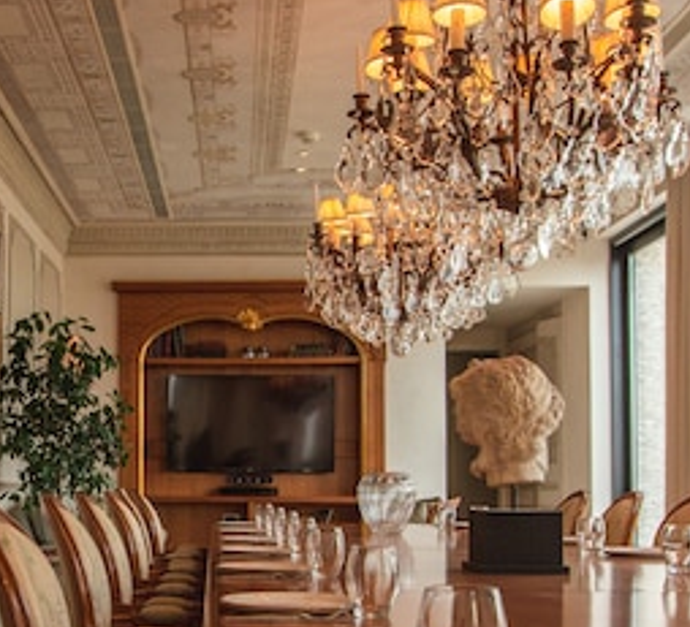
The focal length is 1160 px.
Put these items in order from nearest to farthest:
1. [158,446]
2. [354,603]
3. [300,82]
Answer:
[354,603] → [300,82] → [158,446]

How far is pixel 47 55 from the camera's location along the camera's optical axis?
5.20 metres

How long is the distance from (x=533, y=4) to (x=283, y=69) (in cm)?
241

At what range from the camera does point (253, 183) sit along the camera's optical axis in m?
7.52

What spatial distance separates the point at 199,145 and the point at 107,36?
1675mm

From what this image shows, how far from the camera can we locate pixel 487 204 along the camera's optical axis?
328 cm

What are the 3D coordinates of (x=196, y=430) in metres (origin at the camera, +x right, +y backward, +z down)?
(-1.13, -8.76, 0.89)

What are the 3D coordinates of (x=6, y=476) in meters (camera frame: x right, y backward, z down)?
(-1.97, -6.56, 0.94)

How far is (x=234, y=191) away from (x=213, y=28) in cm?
269

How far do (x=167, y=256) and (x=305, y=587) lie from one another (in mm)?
6762

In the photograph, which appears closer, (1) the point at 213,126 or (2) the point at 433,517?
(2) the point at 433,517

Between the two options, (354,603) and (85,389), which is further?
(85,389)

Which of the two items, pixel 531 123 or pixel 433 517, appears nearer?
pixel 531 123

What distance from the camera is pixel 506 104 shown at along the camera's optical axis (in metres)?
3.12

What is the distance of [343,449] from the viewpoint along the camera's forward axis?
8.87 meters

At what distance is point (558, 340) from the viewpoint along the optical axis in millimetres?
9575

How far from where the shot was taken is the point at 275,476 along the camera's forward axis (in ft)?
28.7

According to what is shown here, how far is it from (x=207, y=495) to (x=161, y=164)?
275 centimetres

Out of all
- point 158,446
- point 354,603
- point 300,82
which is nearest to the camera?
point 354,603

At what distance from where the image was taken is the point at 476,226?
4018 millimetres

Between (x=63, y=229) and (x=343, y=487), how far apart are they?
282 cm

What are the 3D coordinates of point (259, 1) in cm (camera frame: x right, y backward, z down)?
(-35, -479, -124)

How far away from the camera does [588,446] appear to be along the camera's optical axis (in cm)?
865
